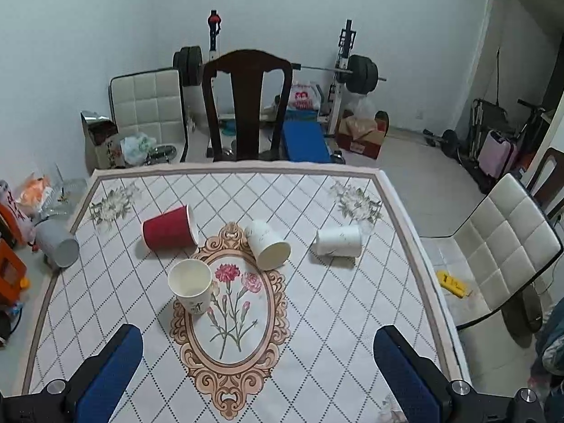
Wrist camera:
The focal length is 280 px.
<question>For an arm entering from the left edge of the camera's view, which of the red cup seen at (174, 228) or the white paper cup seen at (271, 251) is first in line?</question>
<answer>the red cup</answer>
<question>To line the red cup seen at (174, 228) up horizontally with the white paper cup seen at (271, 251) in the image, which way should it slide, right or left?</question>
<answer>right</answer>
